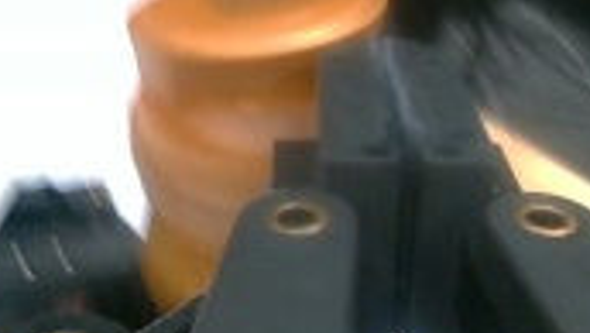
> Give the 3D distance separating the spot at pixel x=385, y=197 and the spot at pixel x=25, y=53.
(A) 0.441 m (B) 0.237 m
(A)
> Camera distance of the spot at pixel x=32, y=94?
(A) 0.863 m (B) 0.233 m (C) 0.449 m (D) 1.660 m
(C)
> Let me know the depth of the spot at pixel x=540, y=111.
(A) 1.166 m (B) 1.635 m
(B)
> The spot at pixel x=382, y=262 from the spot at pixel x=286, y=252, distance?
0.018 m
